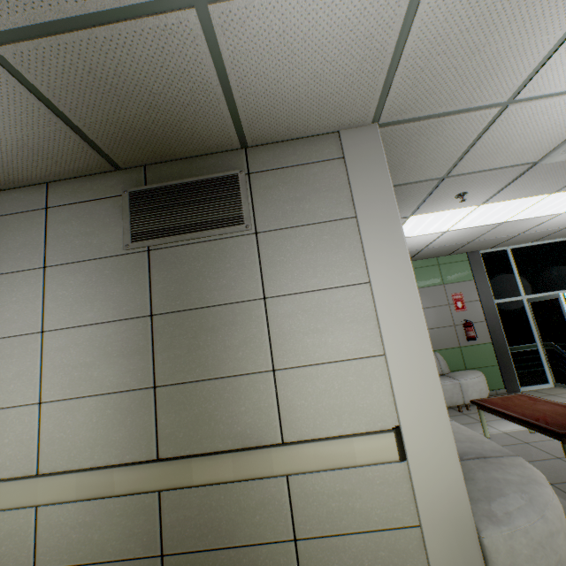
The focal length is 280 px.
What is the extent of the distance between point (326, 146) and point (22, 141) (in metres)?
2.06

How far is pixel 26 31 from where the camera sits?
1269mm

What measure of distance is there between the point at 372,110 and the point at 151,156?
65.0 inches

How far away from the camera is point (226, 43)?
1.43 metres

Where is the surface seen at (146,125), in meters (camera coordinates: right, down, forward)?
(-0.89, -1.03, 1.85)

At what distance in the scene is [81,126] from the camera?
179cm

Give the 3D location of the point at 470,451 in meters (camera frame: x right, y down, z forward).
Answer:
(1.66, 1.49, 2.50)

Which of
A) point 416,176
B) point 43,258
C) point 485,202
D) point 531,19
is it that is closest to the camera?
point 531,19

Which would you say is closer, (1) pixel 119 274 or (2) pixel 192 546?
(2) pixel 192 546

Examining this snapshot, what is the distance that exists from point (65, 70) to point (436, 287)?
24.0 ft

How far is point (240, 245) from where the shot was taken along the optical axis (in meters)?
2.06

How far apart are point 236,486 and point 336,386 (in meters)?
0.88

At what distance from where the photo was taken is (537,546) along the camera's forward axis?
1600mm

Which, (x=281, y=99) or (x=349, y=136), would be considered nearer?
(x=281, y=99)

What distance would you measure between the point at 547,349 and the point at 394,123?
7059 millimetres

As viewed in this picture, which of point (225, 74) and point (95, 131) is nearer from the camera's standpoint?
point (225, 74)

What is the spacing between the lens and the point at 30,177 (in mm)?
2172

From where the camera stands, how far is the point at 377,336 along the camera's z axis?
6.14 ft

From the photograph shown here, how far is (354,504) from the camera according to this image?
1693mm

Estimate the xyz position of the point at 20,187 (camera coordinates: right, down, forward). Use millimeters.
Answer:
(-2128, -772, 2297)

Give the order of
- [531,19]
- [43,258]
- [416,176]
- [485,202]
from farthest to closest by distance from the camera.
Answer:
1. [485,202]
2. [416,176]
3. [43,258]
4. [531,19]

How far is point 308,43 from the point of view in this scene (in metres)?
1.48

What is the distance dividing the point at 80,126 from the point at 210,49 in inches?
38.8
